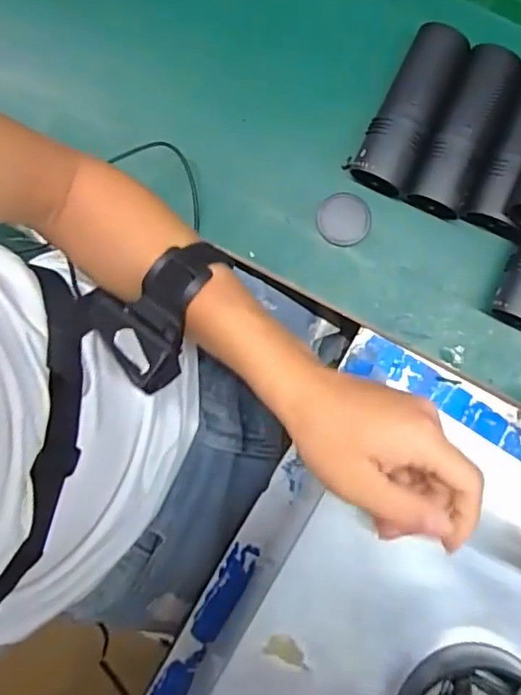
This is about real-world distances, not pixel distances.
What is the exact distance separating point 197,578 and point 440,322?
1.068 ft

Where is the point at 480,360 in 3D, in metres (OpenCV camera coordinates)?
(0.206, 0.009, 0.515)

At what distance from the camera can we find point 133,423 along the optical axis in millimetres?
457

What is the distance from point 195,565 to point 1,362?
1.005 ft

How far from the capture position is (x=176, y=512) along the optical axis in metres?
0.545

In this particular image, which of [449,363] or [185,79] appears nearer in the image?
[449,363]

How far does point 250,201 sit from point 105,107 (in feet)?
0.688

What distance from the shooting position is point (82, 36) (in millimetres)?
613

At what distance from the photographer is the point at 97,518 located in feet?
1.538

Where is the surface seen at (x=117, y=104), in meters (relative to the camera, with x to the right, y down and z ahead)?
(-0.160, -0.276, 0.611)

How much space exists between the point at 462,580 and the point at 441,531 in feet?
0.260

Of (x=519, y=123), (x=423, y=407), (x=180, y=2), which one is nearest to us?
(x=423, y=407)

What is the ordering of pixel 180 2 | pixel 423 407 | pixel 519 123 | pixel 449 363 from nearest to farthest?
1. pixel 423 407
2. pixel 519 123
3. pixel 449 363
4. pixel 180 2

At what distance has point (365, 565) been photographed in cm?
39.9

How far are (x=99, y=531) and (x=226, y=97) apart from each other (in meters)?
0.424

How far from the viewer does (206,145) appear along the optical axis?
23.01 inches

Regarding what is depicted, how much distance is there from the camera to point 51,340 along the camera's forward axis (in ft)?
1.334

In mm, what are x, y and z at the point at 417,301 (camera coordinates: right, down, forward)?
(150, -47, 522)

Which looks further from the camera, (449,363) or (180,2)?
(180,2)

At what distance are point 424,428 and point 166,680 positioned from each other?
0.383 meters

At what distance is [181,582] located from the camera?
0.588 meters

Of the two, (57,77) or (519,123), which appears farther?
(57,77)

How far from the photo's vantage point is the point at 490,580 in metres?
0.382
